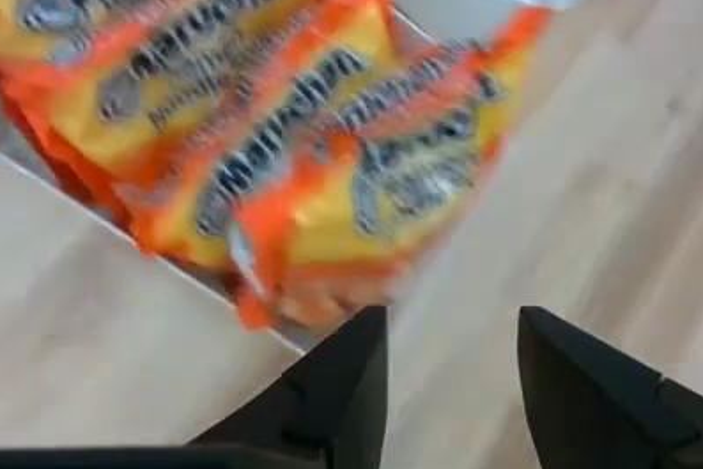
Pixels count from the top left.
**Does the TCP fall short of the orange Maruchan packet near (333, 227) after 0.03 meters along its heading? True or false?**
True.

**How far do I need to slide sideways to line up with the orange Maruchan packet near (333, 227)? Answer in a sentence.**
Lining my fingers up with the orange Maruchan packet near (333, 227) takes a sideways move of 30 millimeters left.

